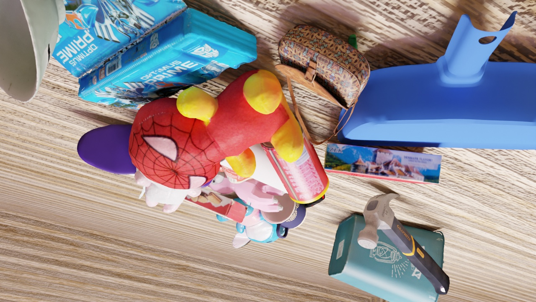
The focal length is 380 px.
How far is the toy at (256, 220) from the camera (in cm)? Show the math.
Edge pixels: (236, 228), (288, 229)
Real size across the line of sight: about 14.0 cm
Size in the image = sqrt((288 - 236)^2 + (229 - 228)^2) = 52 px
Distance = focal length * real size / size in the image = 380 * 14.0 / 52 = 102.3 cm
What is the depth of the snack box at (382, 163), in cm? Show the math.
Edge pixels: (325, 156), (440, 170)
Real size across the line of sight: about 16.7 cm
Size in the image = sqrt((440 - 325)^2 + (170 - 156)^2) = 116 px
Distance = focal length * real size / size in the image = 380 * 16.7 / 116 = 54.7 cm
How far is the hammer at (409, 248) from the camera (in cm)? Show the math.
Edge pixels: (380, 194), (441, 294)
Real size across the line of sight: about 24.0 cm
Size in the image = sqrt((441 - 380)^2 + (294 - 194)^2) = 117 px
Distance = focal length * real size / size in the image = 380 * 24.0 / 117 = 77.9 cm
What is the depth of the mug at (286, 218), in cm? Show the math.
Edge pixels: (276, 232), (306, 208)
Real size across the line of sight: about 8.8 cm
Size in the image = sqrt((306 - 276)^2 + (232 - 208)^2) = 38 px
Distance = focal length * real size / size in the image = 380 * 8.8 / 38 = 88.0 cm
